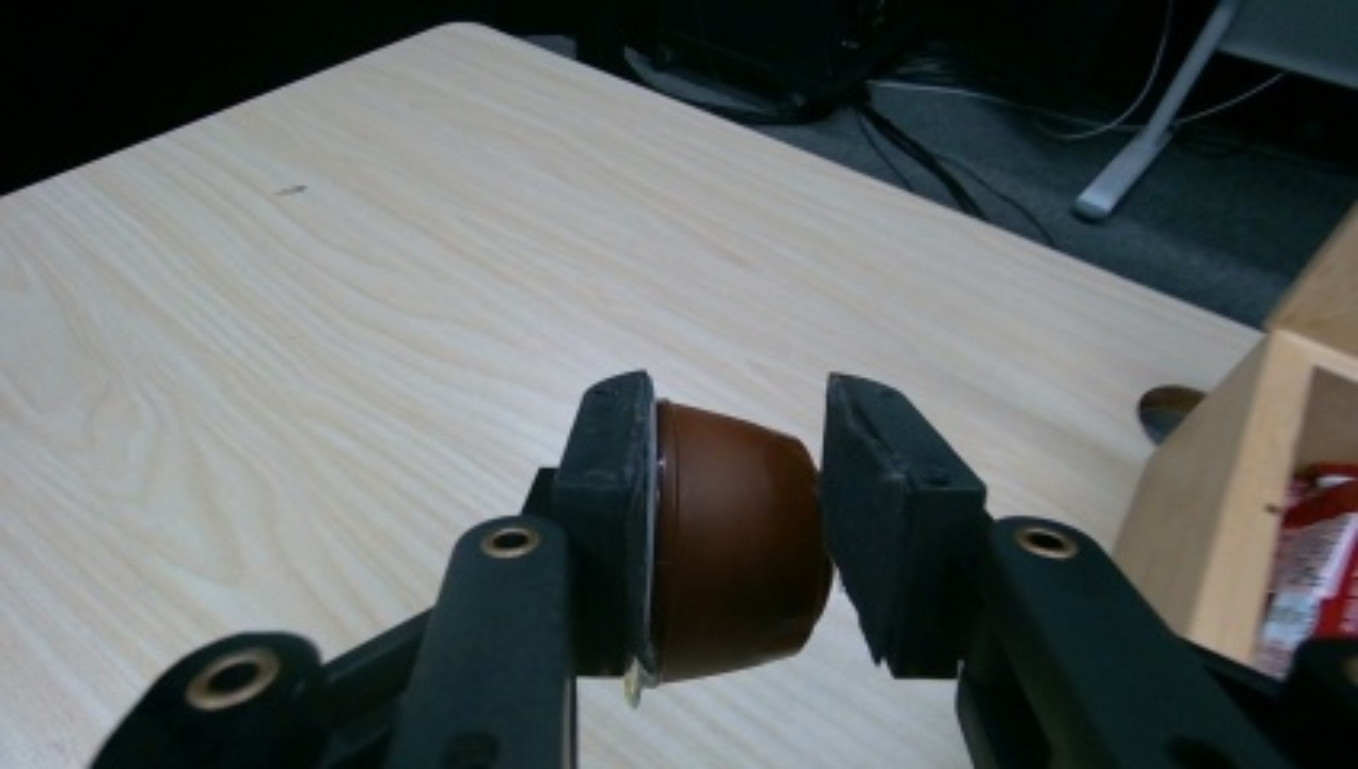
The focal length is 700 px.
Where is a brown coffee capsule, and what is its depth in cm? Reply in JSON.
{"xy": [741, 575], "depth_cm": 9.3}
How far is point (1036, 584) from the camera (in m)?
0.06
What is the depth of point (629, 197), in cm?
38.7
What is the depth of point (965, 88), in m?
1.86
